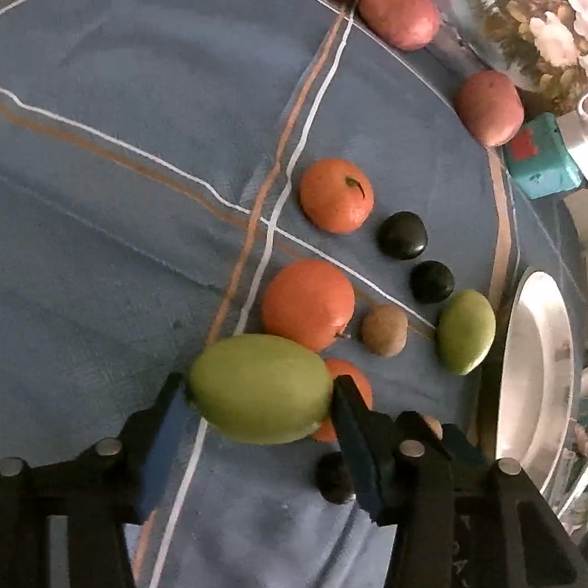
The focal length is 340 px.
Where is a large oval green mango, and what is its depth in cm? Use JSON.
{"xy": [259, 389], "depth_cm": 10.4}
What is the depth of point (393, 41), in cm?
22.5
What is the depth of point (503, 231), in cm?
26.0
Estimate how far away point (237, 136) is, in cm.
15.2
